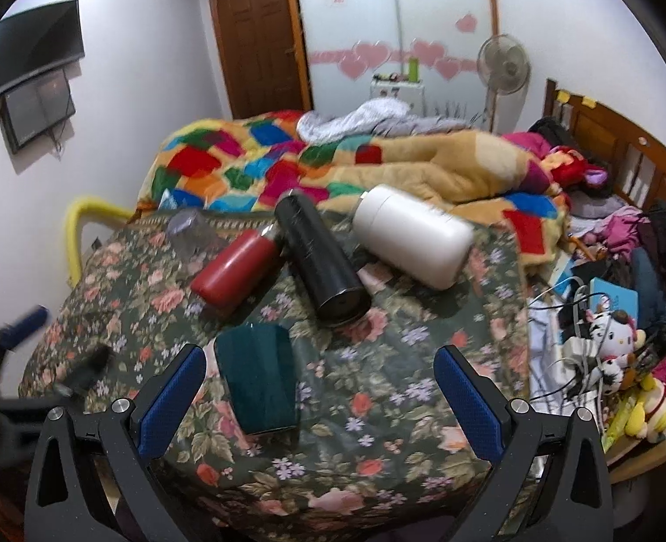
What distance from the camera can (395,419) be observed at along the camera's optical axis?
0.21 m

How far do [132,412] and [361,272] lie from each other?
0.961ft

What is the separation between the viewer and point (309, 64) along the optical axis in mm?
1592

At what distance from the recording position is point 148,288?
0.35 metres

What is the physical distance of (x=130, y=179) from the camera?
48.90 inches

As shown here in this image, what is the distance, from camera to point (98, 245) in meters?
1.03

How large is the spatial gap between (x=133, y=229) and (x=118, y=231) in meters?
0.07

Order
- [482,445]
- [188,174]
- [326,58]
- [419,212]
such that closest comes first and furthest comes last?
[482,445] < [419,212] < [188,174] < [326,58]

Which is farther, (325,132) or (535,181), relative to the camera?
(325,132)

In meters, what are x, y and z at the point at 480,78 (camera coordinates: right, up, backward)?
(1.159, 1.468, -1.463)

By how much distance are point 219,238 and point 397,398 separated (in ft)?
1.05

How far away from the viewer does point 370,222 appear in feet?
0.99

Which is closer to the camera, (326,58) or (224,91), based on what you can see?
(326,58)

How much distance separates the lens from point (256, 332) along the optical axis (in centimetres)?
20.5

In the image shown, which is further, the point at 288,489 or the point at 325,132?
the point at 325,132

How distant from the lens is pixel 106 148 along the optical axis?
1.00 m

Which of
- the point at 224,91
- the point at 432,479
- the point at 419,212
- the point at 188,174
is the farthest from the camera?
the point at 224,91

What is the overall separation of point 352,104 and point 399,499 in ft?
7.22

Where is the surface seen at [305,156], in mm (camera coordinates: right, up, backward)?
(-81, 346, -770)

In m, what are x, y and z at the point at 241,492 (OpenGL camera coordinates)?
(-0.081, -0.204, -0.178)

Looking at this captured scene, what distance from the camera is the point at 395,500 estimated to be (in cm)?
17.0

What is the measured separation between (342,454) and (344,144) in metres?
0.78

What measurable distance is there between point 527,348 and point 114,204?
5.827 ft
